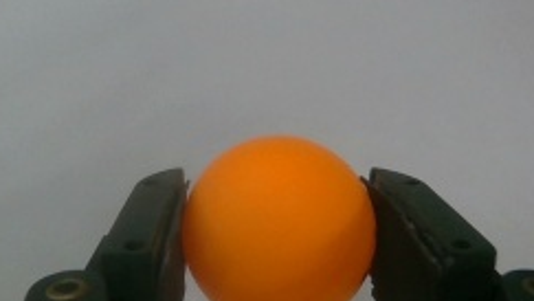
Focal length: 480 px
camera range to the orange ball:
8 cm
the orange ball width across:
3 cm
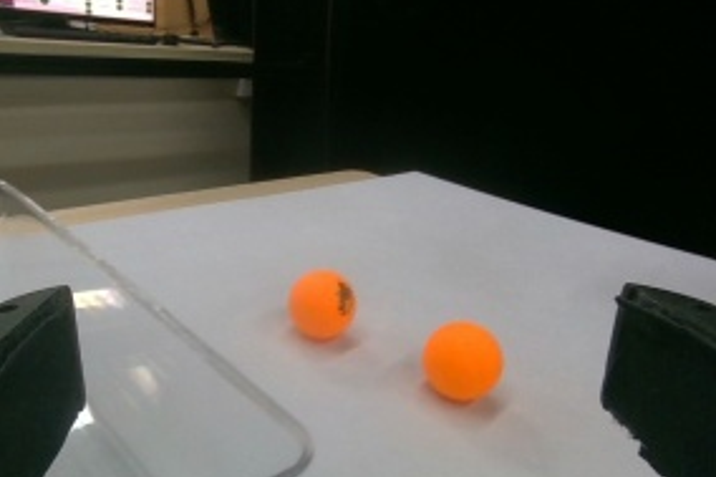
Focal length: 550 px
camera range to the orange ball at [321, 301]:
31 cm
